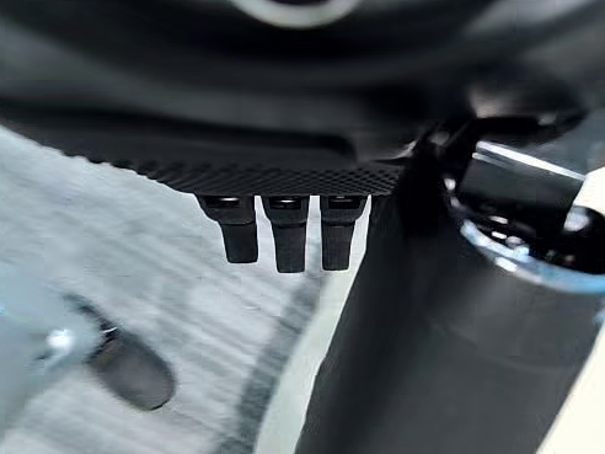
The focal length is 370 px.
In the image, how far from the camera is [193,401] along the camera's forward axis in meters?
0.578

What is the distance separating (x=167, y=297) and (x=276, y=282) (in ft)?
0.551

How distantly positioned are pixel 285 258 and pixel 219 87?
0.389ft

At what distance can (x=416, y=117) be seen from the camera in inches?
2.34

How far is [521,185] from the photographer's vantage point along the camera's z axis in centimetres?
5.8

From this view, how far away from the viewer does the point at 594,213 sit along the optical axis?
6.4cm

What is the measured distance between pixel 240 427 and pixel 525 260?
2.033 ft

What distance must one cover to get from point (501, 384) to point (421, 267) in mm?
25

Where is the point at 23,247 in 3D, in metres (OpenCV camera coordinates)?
(-0.398, 0.031, 0.577)

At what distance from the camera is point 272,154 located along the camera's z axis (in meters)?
0.069

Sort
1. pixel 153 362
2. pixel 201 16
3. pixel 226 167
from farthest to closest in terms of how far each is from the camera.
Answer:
pixel 153 362 > pixel 226 167 > pixel 201 16

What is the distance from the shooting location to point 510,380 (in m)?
0.061

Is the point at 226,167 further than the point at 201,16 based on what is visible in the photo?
Yes

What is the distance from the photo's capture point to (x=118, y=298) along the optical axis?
585 millimetres

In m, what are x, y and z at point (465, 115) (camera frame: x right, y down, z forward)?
(0.026, -0.018, 0.058)

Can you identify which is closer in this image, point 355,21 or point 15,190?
point 355,21

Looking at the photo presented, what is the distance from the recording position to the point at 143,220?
613 mm

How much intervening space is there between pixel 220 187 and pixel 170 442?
596 millimetres

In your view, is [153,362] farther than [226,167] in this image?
Yes

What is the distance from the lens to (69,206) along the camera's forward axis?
1.969ft

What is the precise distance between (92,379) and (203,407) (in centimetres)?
15.9

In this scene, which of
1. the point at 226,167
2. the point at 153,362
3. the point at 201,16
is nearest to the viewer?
the point at 201,16

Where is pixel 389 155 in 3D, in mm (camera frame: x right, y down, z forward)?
(17, -14, 72)
